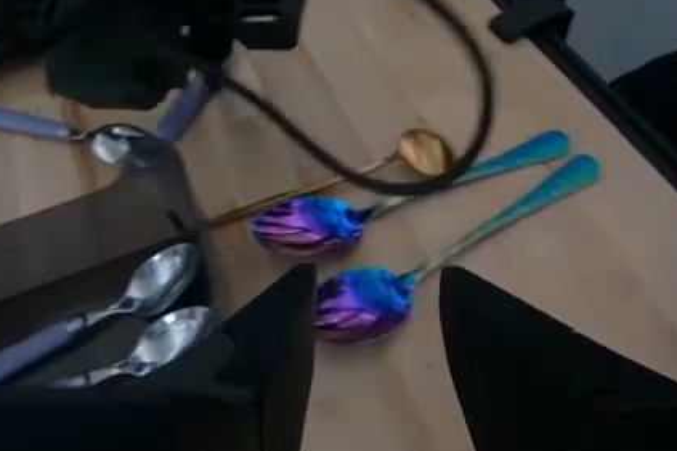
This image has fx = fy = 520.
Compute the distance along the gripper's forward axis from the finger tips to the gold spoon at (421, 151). 22.1 centimetres
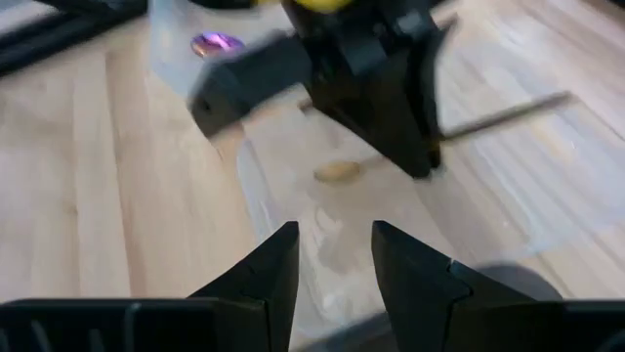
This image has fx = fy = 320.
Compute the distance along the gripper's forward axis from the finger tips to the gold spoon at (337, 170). 17.6 centimetres
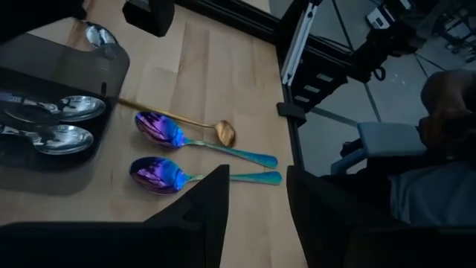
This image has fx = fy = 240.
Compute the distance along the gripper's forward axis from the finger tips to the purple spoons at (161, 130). 16.3 centimetres
